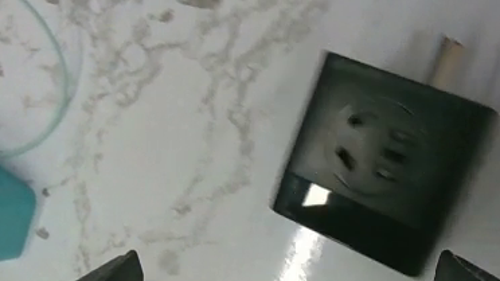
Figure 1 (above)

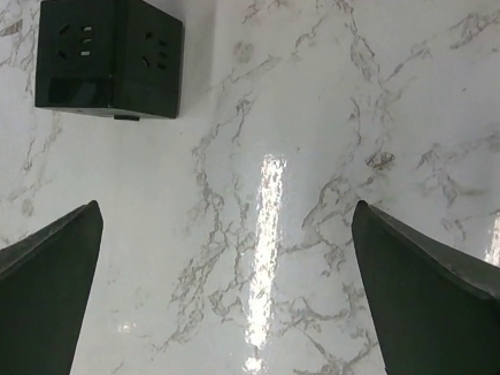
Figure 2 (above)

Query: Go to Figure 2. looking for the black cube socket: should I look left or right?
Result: Left.
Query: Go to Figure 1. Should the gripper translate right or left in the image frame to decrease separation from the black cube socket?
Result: Right.
